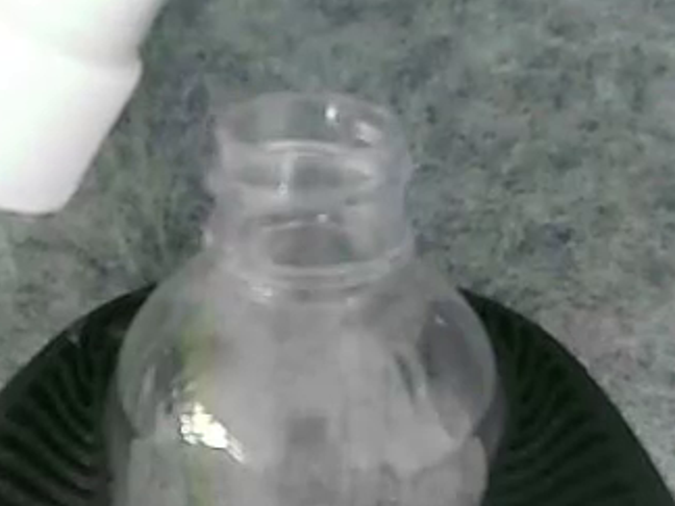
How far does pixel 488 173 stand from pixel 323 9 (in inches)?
1.11

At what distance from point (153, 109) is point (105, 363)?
0.030m

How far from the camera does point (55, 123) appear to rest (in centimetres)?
9.8

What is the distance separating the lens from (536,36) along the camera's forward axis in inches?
4.18

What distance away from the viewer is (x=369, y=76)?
0.109 meters

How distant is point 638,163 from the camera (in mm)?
113

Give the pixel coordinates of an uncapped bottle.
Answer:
(296,392)

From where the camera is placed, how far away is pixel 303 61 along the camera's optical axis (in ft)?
0.355

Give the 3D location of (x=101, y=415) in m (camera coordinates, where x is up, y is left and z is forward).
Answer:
(-0.018, 0.026, 0.106)

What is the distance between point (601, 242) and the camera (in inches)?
4.65

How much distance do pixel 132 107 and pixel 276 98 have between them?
1.7 cm

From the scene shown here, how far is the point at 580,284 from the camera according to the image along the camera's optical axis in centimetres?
12.0

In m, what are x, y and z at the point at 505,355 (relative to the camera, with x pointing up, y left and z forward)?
(-0.012, -0.020, 0.114)

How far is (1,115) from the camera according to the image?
0.095 m
